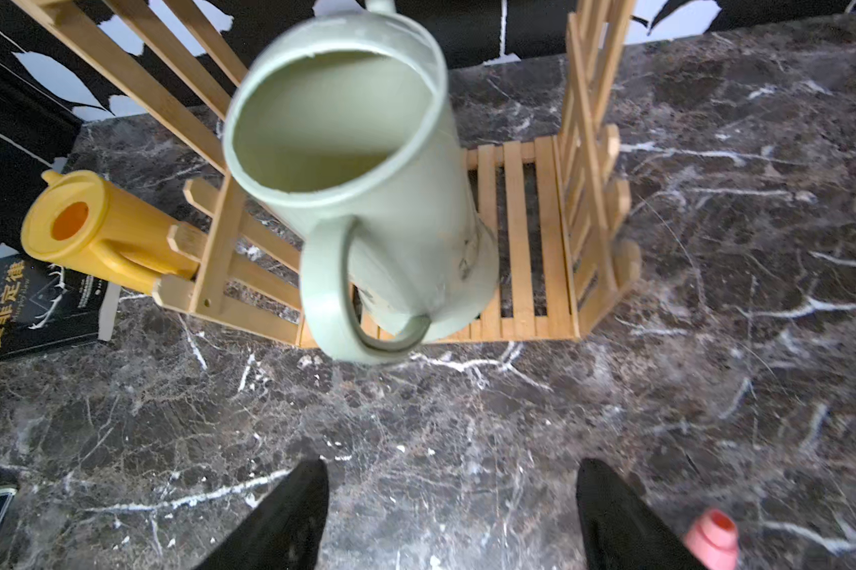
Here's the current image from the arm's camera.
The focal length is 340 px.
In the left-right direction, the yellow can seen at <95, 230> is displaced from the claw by 341mm to the left.
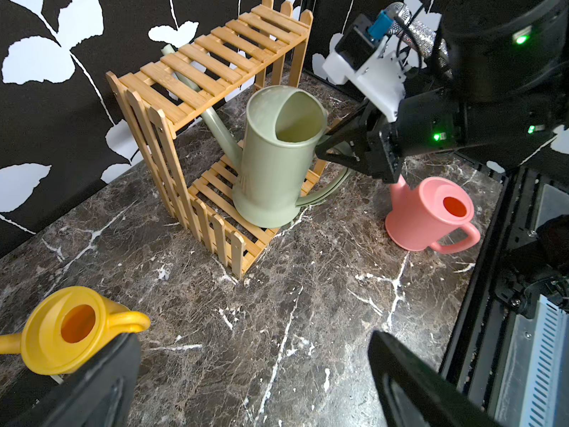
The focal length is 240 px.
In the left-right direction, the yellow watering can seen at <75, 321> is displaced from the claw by 232mm to the left.
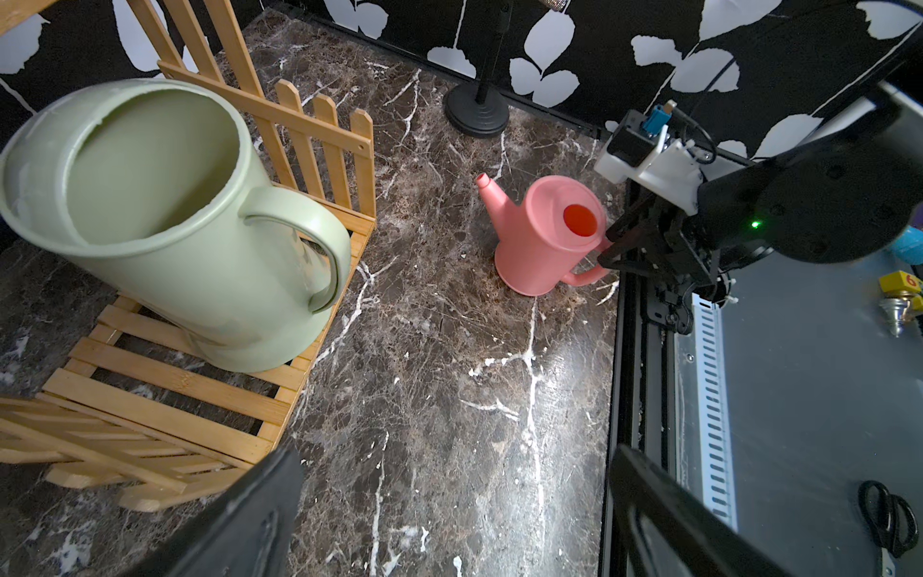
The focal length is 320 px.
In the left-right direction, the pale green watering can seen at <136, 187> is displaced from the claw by 197mm to the left.
